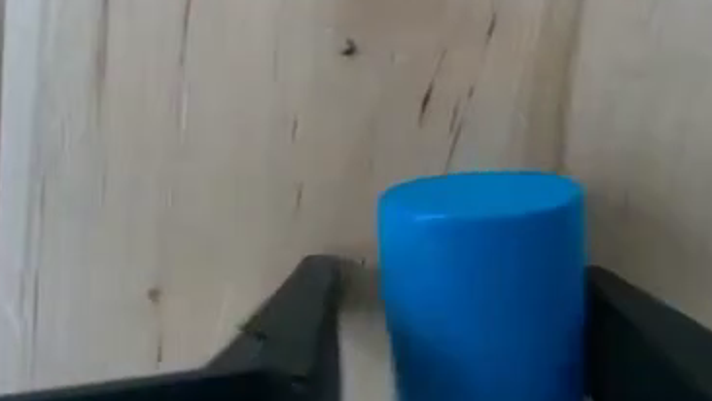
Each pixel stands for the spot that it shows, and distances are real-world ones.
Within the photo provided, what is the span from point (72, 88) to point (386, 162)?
0.185ft

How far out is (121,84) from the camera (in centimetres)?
11.7

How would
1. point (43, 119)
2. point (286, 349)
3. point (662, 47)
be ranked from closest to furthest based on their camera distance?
point (286, 349) < point (662, 47) < point (43, 119)

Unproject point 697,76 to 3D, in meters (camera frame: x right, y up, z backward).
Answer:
(0.058, 0.021, -0.100)

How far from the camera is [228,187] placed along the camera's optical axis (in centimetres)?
11.8

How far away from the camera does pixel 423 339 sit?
8.7 cm

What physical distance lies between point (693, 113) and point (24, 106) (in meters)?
0.118

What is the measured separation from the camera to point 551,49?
4.05 inches

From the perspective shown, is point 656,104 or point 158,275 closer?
point 656,104

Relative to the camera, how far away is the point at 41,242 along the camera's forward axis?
0.127m

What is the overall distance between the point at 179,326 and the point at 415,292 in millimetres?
59

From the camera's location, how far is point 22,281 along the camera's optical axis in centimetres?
12.9

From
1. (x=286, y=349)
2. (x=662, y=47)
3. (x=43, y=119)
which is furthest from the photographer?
(x=43, y=119)

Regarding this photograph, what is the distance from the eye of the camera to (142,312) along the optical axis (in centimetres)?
12.7

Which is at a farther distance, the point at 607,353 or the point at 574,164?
the point at 574,164

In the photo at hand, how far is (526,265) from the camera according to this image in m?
0.081

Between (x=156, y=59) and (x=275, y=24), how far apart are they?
0.86 inches

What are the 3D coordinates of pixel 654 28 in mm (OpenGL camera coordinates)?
(50, 29, -99)

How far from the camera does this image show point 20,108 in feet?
0.396

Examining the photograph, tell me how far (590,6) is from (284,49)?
52 millimetres

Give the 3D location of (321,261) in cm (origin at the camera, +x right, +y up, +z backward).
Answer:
(-0.5, -1.0, -10.7)

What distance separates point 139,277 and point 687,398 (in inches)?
3.84
